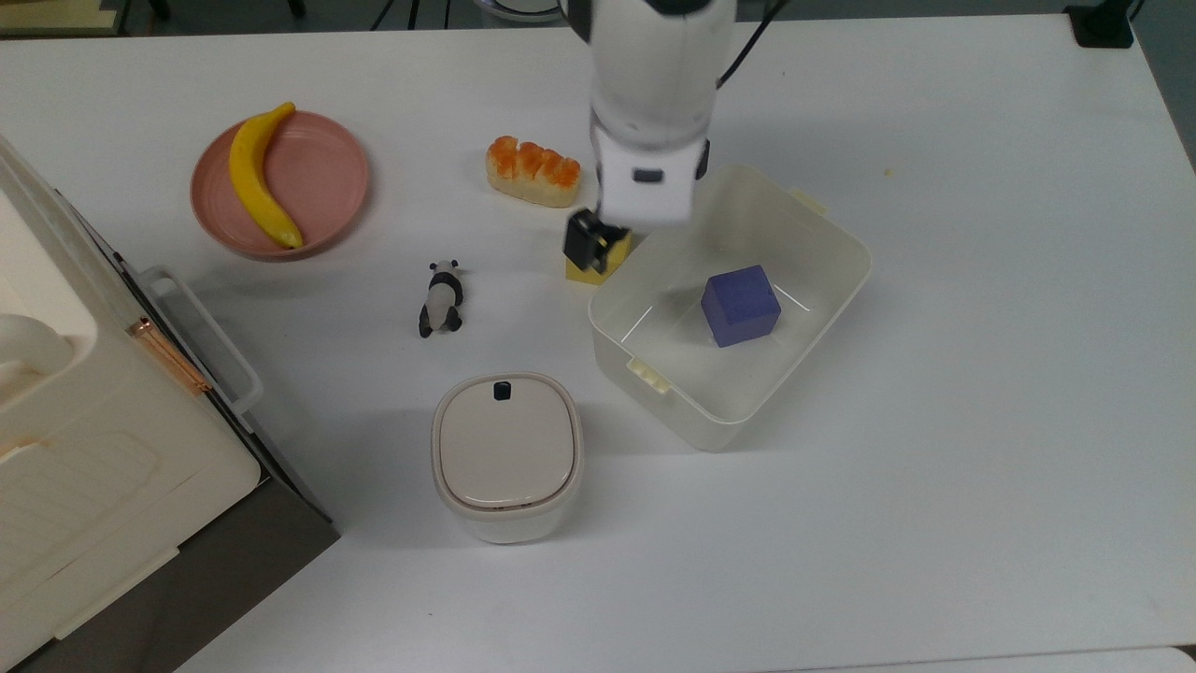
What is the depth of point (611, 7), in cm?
47.3
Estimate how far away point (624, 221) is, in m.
0.58
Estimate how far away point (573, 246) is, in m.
0.70
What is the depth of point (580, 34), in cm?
55.8
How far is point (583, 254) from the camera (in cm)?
70.0
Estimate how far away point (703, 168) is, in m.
0.74
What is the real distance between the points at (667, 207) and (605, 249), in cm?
15.1
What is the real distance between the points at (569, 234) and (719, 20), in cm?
26.0
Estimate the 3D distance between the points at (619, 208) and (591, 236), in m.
0.10
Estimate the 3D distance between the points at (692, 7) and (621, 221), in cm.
16.1
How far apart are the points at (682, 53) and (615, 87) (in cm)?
5.6
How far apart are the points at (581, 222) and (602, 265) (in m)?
0.08
